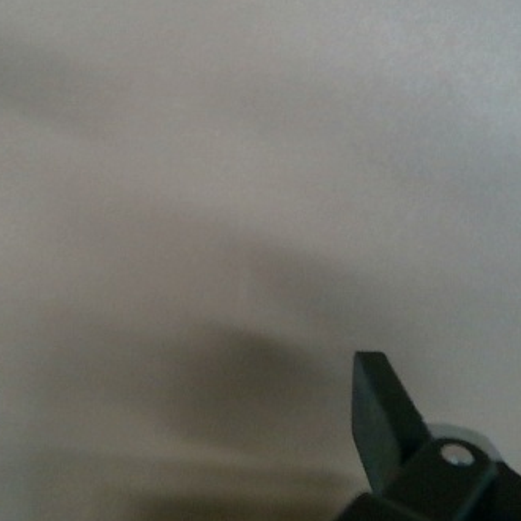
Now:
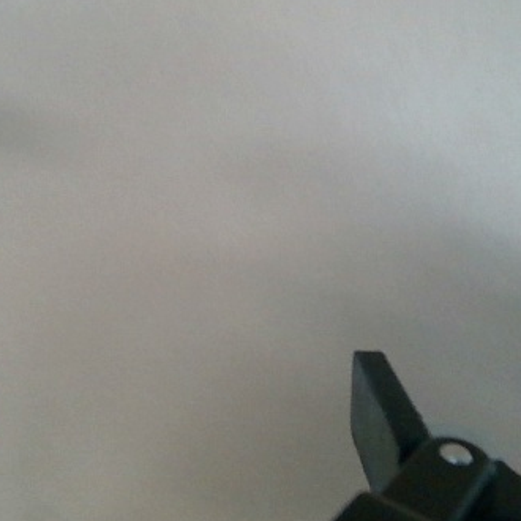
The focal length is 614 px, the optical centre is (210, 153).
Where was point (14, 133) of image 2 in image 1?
[14, 155]
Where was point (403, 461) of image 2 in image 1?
on the gripper
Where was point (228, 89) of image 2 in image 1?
[252, 113]
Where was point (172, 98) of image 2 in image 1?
[190, 121]
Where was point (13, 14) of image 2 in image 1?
[12, 25]
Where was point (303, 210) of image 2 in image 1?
[330, 245]
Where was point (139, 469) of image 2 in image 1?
[145, 498]
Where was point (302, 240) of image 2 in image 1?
[327, 276]
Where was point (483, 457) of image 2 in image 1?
on the gripper
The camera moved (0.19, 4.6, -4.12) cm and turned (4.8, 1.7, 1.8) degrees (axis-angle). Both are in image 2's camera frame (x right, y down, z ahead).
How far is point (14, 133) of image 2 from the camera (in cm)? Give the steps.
Match in image 1: (14, 155)
Lens distortion: small
With the camera's turn undone = (14, 155) rotated by (-4.8, -1.7, -1.8) degrees = (-6, 213)
Disparity in y = 213 - 133 = 80 px
Pixels from centre = 213 - 153 = 60 px
Depth = (focal length * move down - pixels from centre * move ahead) / disparity = (614 * 4.6 - 60 * (-4.12)) / 80 = (2824.4 - (-247.2)) / 80 = 3071.6 / 80 = 38.4 cm
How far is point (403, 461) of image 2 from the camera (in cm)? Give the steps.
Match in image 1: it moves with the camera, so can't triangulate
Estimated depth ~ 11.2 cm
